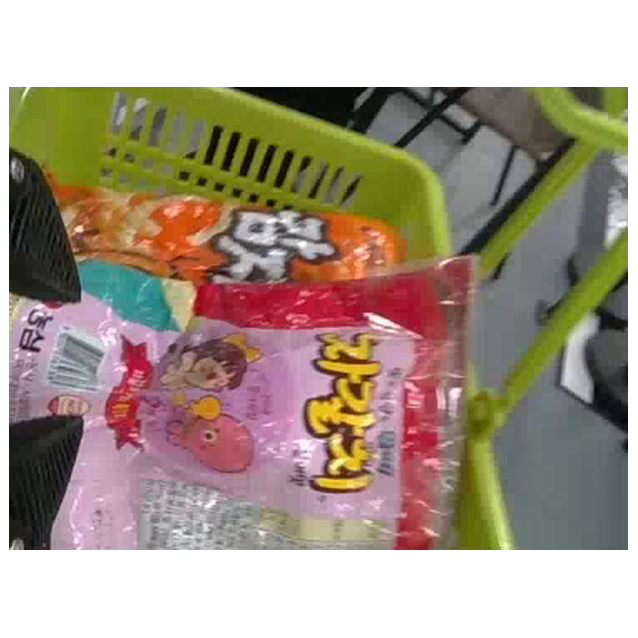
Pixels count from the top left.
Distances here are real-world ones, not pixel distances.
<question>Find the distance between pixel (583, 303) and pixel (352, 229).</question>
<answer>0.15 m</answer>
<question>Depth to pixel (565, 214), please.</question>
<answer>2.44 m</answer>
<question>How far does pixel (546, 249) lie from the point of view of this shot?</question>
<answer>2.24 m</answer>
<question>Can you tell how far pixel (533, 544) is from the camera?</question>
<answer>1.46 m</answer>
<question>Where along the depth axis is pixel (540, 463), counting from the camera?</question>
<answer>1.62 m</answer>
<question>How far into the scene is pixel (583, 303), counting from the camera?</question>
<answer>0.28 m</answer>
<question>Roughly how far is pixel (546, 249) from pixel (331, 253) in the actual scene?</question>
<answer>2.03 m</answer>
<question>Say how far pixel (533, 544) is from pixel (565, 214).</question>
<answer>1.39 m</answer>
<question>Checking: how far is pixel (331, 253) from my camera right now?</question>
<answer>0.37 m</answer>
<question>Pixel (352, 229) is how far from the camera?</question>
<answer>0.38 m</answer>
